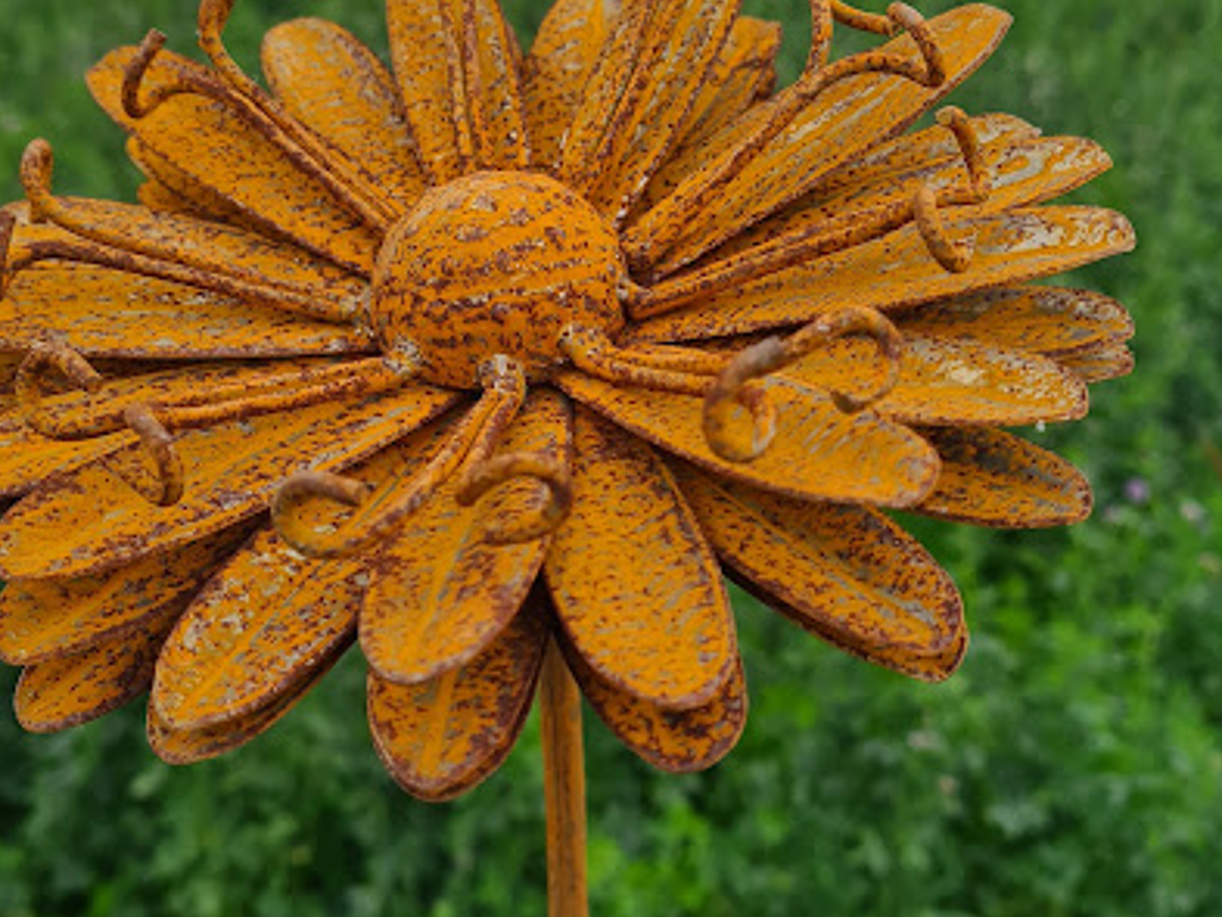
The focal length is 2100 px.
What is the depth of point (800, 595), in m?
0.270
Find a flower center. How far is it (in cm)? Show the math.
Position in the image: (495, 275)
Edge pixels: (374, 309), (617, 240)
Size in pixels = √((617 − 374)² + (309 − 240)²) = 253 px
Actual size ≈ 3.6 cm
Depth = focal length × actual size ÷ size in pixels = 2100 × 3.6 ÷ 253 = 29.9 cm
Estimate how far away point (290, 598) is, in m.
0.276
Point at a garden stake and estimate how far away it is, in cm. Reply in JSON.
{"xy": [511, 371], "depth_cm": 29.6}
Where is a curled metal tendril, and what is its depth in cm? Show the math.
Position in the image: (408, 492)
Edge pixels: (290, 545), (527, 390)
Size in pixels = √((527 − 290)² + (545 − 390)²) = 283 px
Actual size ≈ 3.7 cm
Depth = focal length × actual size ÷ size in pixels = 2100 × 3.7 ÷ 283 = 27.5 cm
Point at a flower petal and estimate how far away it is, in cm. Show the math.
Position in the image: (903, 275)
Edge pixels: (642, 331), (1127, 225)
Size in pixels = √((1127 − 642)² + (331 − 225)²) = 496 px
Actual size ≈ 7.1 cm
Depth = focal length × actual size ÷ size in pixels = 2100 × 7.1 ÷ 496 = 30.1 cm
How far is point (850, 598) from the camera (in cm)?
27.1
